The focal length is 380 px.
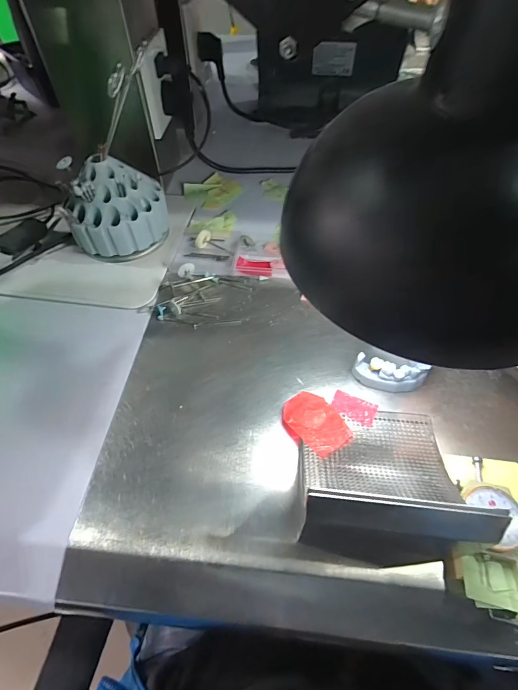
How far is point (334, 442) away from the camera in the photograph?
272 millimetres

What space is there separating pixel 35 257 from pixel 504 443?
48.3 centimetres

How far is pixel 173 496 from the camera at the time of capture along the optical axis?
10.38 inches

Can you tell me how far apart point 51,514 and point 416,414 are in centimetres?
27.5

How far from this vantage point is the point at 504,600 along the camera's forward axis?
0.216 m

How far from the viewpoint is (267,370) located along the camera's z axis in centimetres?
32.5

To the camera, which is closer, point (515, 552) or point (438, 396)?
point (515, 552)

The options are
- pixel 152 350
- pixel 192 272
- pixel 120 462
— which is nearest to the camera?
pixel 120 462

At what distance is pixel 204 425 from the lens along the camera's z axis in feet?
0.965

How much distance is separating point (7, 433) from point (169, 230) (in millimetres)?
267

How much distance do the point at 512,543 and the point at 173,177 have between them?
52.7 cm

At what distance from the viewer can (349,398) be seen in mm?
302

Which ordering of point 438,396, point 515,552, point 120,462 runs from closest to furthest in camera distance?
point 515,552, point 120,462, point 438,396

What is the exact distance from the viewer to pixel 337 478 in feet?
0.806

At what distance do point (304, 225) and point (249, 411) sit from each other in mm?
172

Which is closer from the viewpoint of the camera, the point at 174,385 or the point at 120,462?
the point at 120,462

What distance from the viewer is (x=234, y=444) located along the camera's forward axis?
285 millimetres

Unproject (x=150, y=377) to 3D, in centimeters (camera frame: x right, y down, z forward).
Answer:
(-9.3, 2.8, 32.2)

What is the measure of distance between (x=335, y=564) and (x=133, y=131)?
0.573 m

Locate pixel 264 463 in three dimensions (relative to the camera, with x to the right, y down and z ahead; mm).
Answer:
(4, 87, 275)

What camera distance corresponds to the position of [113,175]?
1.205 feet

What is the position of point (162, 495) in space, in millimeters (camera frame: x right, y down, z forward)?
(-68, 106, 264)

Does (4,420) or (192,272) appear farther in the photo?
(192,272)
